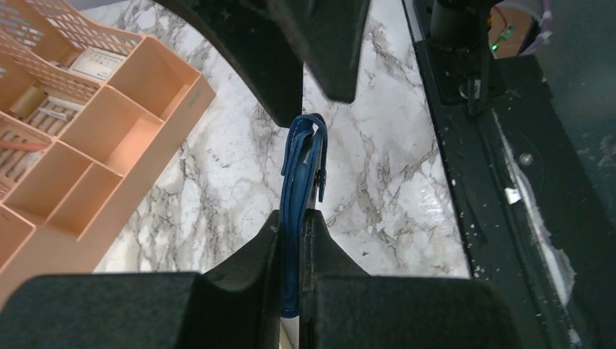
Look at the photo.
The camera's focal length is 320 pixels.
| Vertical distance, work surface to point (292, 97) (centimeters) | 17 |
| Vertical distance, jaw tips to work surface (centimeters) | 18 |
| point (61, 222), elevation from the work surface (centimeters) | 5 |
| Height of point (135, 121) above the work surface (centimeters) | 3 |
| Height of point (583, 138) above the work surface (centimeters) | 0 |
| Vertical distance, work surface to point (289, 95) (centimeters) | 18 |
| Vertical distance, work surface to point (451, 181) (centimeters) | 0 |
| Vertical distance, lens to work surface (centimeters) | 31 |
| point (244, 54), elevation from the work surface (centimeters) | 20 |
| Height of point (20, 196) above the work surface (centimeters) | 8 |
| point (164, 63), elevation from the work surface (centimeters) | 5 |
